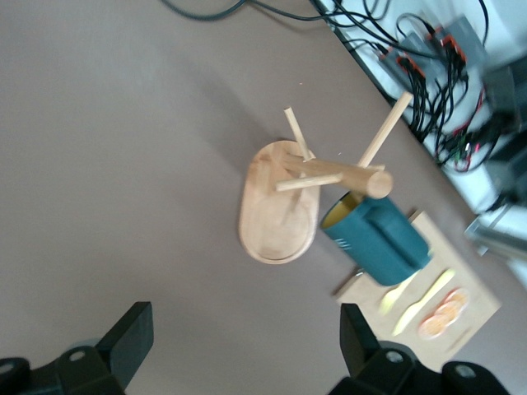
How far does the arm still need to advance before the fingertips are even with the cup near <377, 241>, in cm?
15.7
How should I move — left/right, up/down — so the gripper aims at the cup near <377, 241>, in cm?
right by 12.2 and up by 0.8
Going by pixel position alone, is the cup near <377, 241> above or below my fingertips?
above
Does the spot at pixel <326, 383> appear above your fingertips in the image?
no
